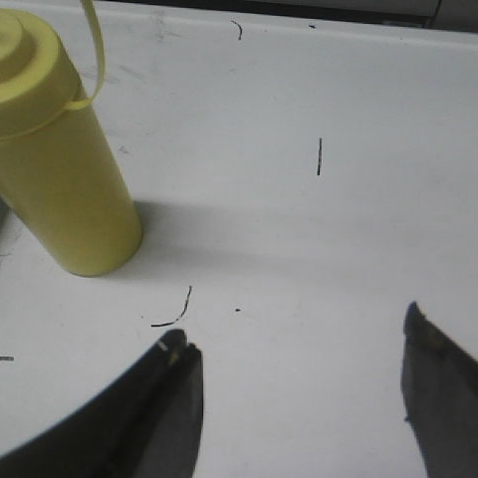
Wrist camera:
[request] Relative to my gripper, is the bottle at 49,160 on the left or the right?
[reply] left
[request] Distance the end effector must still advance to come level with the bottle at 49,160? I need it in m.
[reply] 0.129
